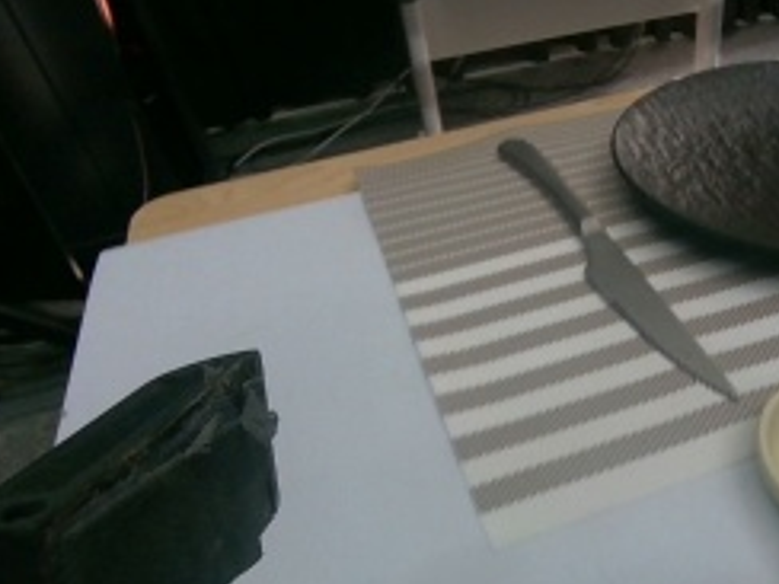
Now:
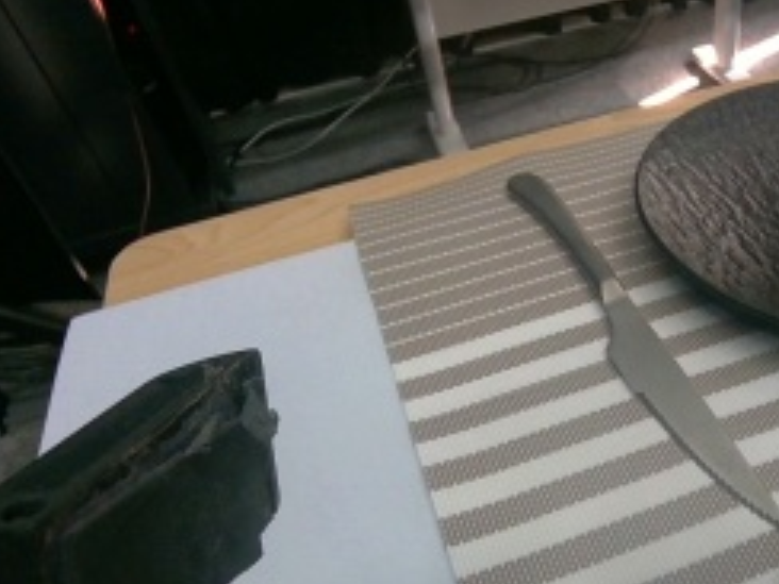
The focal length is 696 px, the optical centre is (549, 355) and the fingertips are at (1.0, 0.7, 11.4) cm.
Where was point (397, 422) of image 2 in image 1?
[399, 327]
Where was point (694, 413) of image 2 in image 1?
[660, 317]
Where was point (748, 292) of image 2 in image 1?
[708, 220]
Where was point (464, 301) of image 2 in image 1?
[459, 237]
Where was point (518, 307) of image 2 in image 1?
[507, 241]
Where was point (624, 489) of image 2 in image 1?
[598, 373]
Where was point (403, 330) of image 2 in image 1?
[405, 258]
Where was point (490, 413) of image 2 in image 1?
[482, 318]
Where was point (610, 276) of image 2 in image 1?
[589, 216]
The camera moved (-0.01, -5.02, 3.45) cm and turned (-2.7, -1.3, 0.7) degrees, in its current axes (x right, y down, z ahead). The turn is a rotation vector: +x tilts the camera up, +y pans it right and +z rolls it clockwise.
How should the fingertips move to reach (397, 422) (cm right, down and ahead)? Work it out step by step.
Same point in image 1: (399, 327)
Lens distortion: small
Without the rotation = (399, 327) rotated by (2.7, 1.3, -0.7) degrees = (415, 296)
Shift in y = 296 - 422 = -126 px
Pixels from centre = 296 - 355 = -59 px
Depth = (focal length * move down - pixels from centre * move ahead) / shift = (696 * (-5.02) - (-59) * 3.45) / (-126) = (-3493.92 - (-203.55)) / (-126) = -3290.37 / (-126) = 26.1 cm
Right of the camera = (x - centre x) * depth / focal length = (397 - 549) * 26.1 / 696 = -5.7 cm
Down from the camera = (y - centre y) * depth / focal length = (422 - 355) * 26.1 / 696 = 2.5 cm
From the fingertips = (right, down, depth) - fingertips = (-5.7, 2.5, 26.1) - (1.0, 0.7, 11.4) = (-6.7, 1.8, 14.7) cm
Between the fingers? no
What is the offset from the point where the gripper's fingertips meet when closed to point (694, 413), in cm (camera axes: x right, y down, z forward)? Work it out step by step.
Same point in image 1: (660, 317)
Lens distortion: small
Without the rotation = (660, 317) rotated by (2.7, 1.3, -0.7) degrees = (676, 282)
Shift in y = 282 - 413 = -131 px
Pixels from centre = 282 - 355 = -73 px
Depth = (focal length * move down - pixels from centre * move ahead) / shift = (696 * (-5.02) - (-73) * 3.45) / (-131) = (-3493.92 - (-251.85)) / (-131) = -3242.07 / (-131) = 24.7 cm
Right of the camera = (x - centre x) * depth / focal length = (694 - 549) * 24.7 / 696 = 5.1 cm
Down from the camera = (y - centre y) * depth / focal length = (413 - 355) * 24.7 / 696 = 2.1 cm
From the fingertips = (right, down, depth) - fingertips = (5.1, 2.1, 24.7) - (1.0, 0.7, 11.4) = (4.1, 1.4, 13.3) cm
Between the fingers? no
